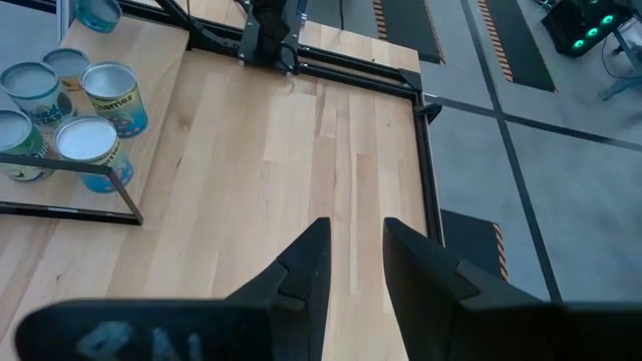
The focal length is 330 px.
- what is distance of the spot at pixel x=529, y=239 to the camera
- 183.1 centimeters.
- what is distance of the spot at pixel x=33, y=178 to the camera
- 45.4 centimeters.
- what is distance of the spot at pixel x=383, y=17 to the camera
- 247.5 centimeters.
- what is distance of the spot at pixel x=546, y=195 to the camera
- 203.1 centimeters.
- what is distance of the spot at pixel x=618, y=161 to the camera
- 239.5 centimeters.
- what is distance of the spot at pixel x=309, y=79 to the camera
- 75.2 centimeters.
